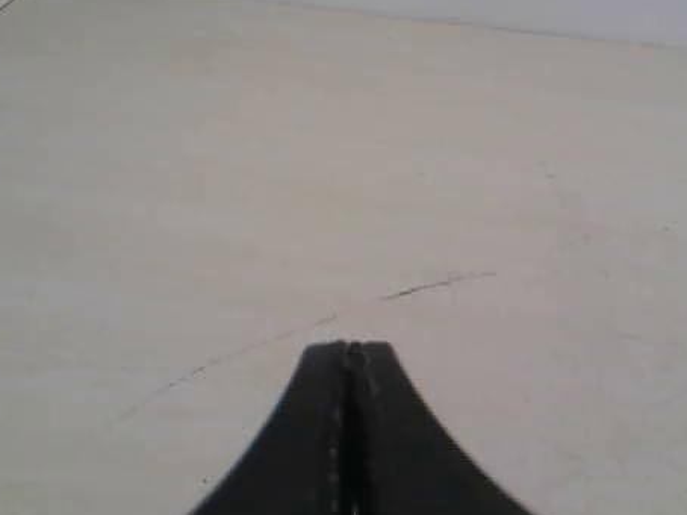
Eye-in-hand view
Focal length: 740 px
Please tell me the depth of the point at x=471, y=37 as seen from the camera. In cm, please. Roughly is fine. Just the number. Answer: 63
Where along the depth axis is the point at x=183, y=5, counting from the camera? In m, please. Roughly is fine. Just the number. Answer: 0.63
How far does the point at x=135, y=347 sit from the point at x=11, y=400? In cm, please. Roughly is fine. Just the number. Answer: 5
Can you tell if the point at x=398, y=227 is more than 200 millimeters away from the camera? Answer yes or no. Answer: yes
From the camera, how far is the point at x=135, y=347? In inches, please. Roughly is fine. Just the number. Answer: 13
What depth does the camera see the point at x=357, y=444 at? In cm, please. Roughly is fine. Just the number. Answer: 10
